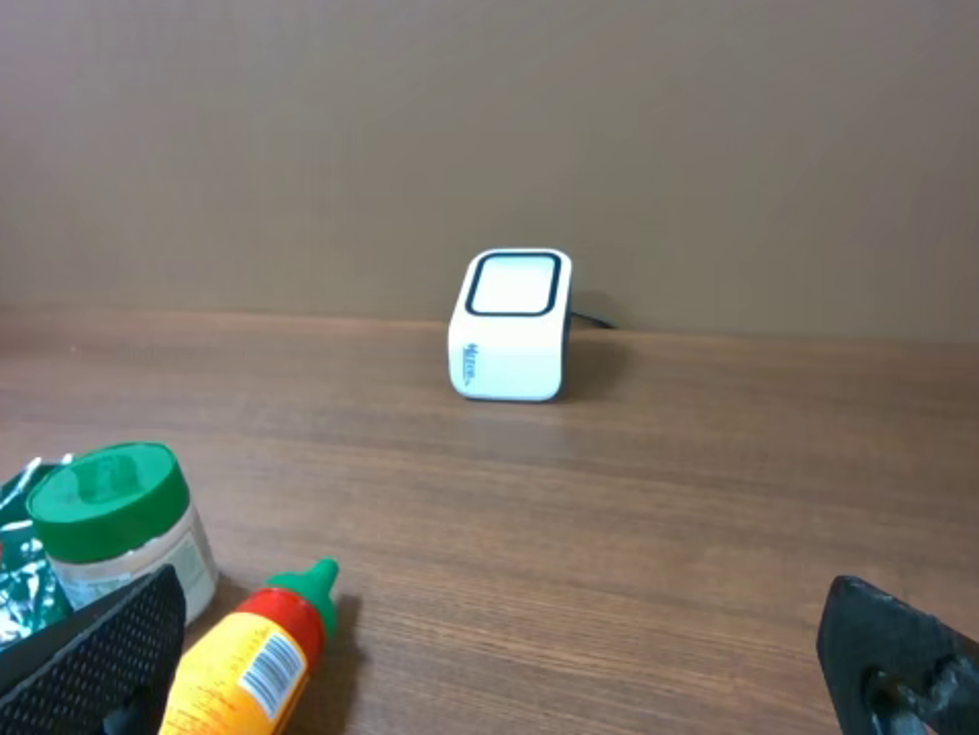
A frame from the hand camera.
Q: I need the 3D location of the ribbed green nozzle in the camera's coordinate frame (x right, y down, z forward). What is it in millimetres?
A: [-91, 104, 314]
